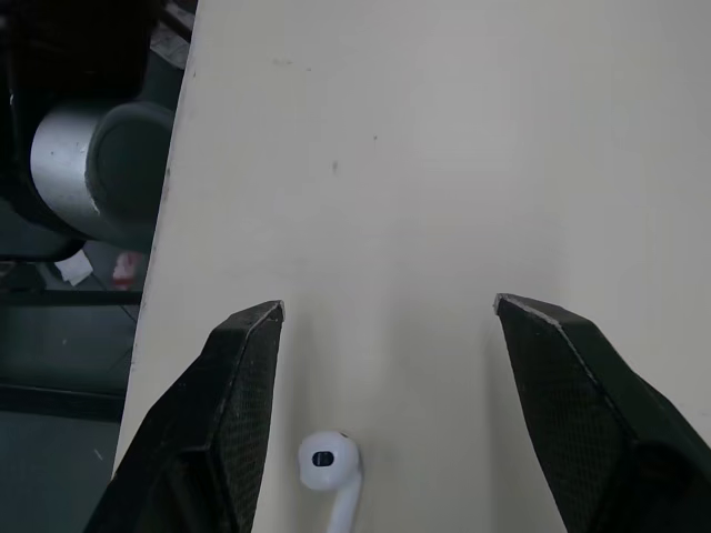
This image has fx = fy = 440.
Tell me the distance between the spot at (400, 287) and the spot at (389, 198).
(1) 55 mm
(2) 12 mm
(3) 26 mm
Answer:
3
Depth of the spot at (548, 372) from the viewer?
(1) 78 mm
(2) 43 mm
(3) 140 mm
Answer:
1
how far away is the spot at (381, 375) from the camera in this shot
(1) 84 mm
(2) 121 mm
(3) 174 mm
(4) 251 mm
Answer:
2
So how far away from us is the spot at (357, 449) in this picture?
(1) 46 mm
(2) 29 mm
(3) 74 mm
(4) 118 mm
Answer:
4
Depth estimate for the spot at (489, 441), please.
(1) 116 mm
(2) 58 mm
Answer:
1
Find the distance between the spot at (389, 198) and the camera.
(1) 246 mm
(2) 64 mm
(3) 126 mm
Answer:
3
